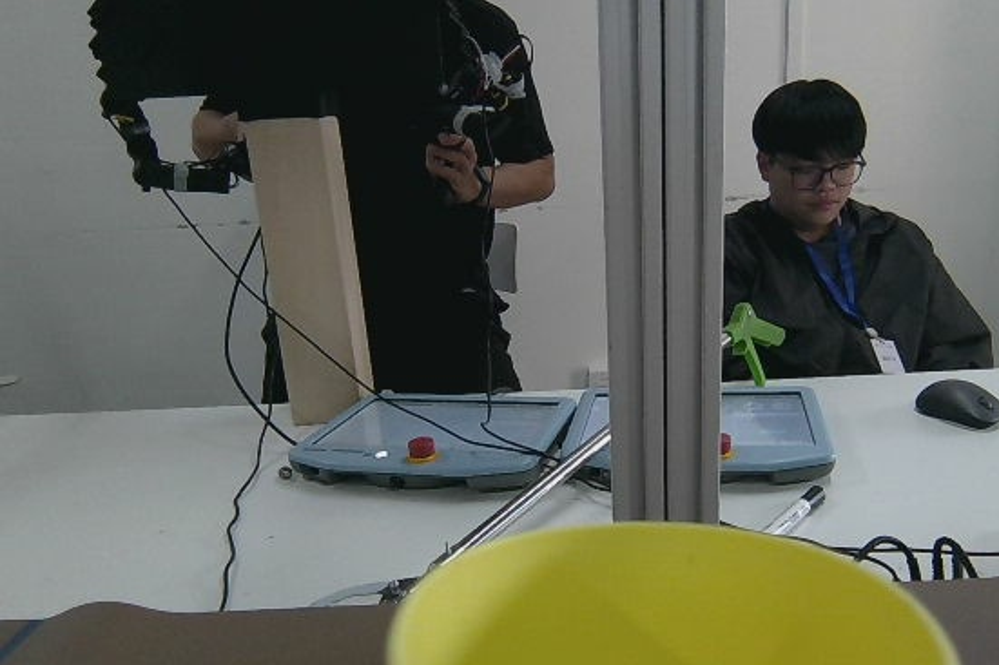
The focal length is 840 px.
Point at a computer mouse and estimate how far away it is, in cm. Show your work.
Location: (956, 401)
Edge pixels: (955, 423), (966, 381)
Size in pixels = sqrt((966 - 955)^2 + (423 - 381)^2) = 43 px
True size ≈ 5.7 cm
Distance from the camera = focal length * true size / size in pixels = 840 * 5.7 / 43 = 111.3 cm
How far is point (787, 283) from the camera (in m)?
1.548
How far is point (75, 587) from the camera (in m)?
0.774
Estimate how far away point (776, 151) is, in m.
1.598
